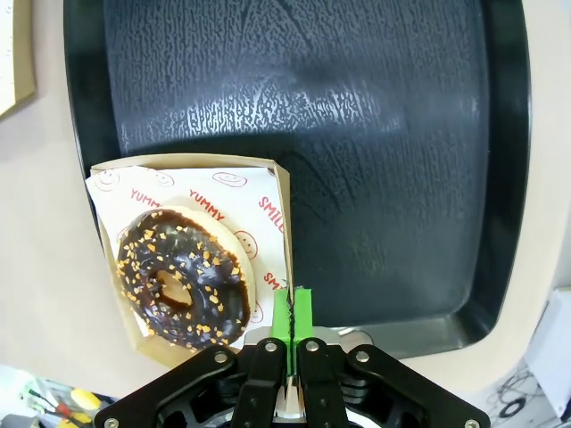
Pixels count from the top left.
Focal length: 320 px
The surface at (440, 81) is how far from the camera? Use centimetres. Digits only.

17.4

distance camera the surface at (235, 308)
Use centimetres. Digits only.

16.6

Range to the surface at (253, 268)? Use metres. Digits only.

0.170

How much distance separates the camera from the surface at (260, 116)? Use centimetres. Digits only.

18.9

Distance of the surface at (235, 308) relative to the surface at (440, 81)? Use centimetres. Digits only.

18.2

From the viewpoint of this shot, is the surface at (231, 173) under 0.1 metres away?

no

